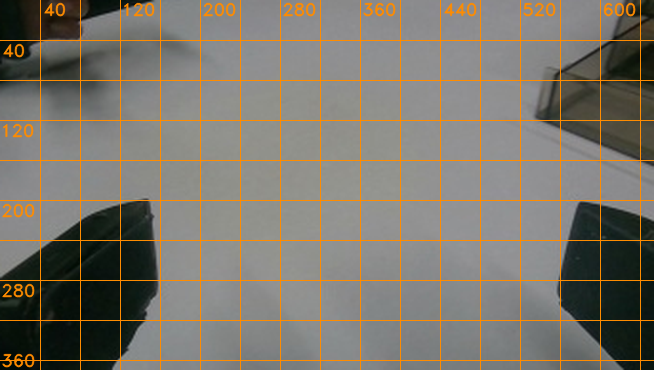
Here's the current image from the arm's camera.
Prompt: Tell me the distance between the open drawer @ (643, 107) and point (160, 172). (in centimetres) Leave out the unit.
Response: 24.6

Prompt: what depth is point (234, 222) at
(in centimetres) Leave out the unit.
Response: 20.3

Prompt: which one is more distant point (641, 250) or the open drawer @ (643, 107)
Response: open drawer @ (643, 107)

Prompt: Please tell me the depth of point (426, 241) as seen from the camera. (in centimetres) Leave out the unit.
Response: 17.9

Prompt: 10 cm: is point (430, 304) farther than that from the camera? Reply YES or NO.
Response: YES

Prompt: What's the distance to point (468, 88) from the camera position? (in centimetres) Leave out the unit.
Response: 27.3

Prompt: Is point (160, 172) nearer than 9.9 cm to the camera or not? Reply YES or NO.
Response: NO

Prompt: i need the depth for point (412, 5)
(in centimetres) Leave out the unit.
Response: 40.7

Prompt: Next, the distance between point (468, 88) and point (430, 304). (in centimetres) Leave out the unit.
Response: 16.7

